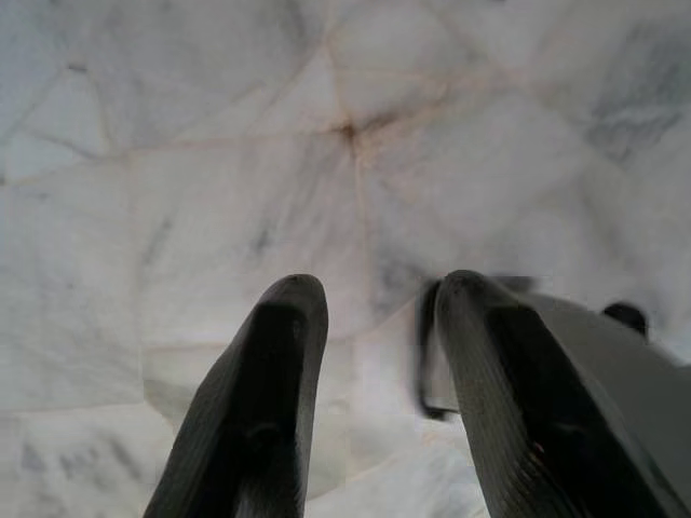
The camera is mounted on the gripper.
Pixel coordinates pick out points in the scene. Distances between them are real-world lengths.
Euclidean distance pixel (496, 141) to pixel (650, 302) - 12.9 inches
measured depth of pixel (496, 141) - 26.1 inches
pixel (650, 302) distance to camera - 25.3 inches
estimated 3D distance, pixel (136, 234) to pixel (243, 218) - 7.2 inches
